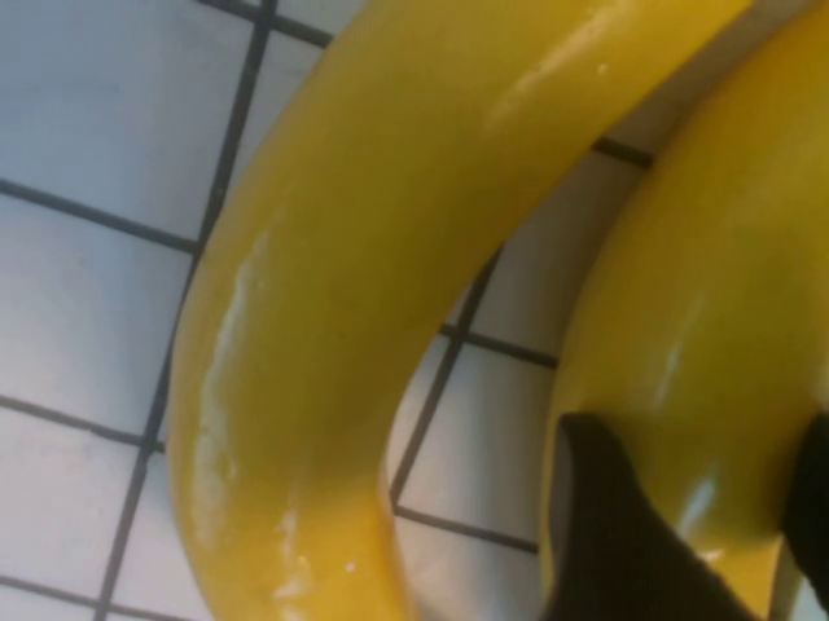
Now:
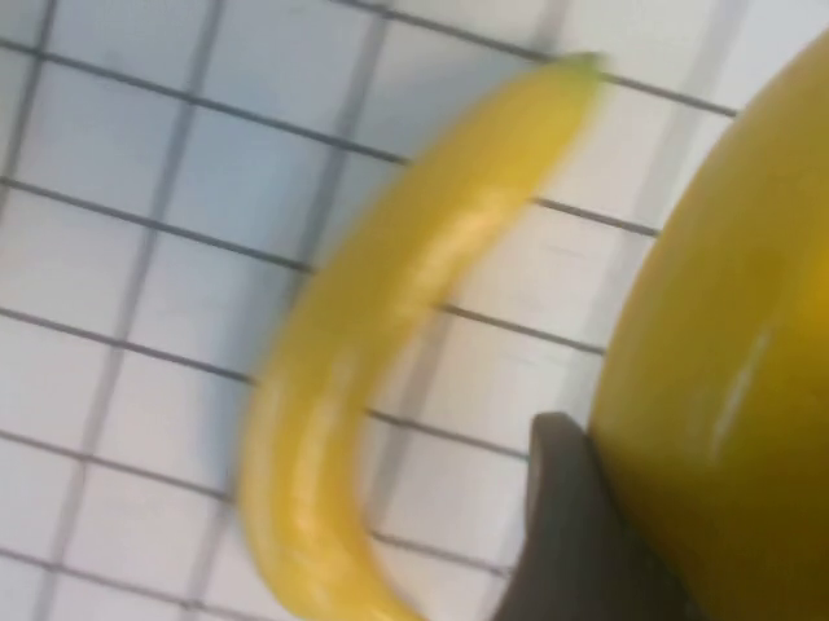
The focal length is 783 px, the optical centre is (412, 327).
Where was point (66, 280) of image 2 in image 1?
out of view
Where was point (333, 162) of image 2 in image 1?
out of view
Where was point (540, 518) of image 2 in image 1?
on the gripper
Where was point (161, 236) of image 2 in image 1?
out of view
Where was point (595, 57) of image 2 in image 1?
out of view
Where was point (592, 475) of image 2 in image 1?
on the gripper
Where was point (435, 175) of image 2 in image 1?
out of view
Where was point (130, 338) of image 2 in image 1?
out of view
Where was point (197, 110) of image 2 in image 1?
out of view
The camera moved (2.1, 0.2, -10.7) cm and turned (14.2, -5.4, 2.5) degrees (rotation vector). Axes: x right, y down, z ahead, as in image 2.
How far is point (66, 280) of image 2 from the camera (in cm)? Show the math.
Match in image 1: out of view, so can't triangulate
Estimated depth ≈ 24.5 cm
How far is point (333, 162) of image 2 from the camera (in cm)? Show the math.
Match in image 1: out of view, so can't triangulate
Estimated depth ≈ 23.6 cm
